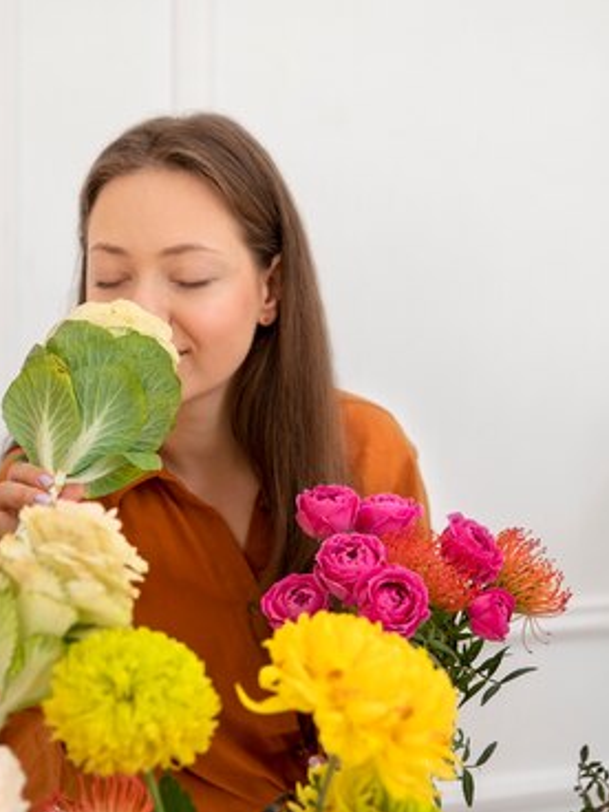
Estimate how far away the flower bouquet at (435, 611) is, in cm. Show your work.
Opposite edges: (297, 499), (563, 611)
Actual size ≈ 15.8 cm
Size in the image = √((563 - 297)² + (611 - 499)²) = 289 px
Focal length ≈ 1450 px
Depth = focal length × actual size / size in the image = 1450 × 15.8 / 289 = 79.3 cm
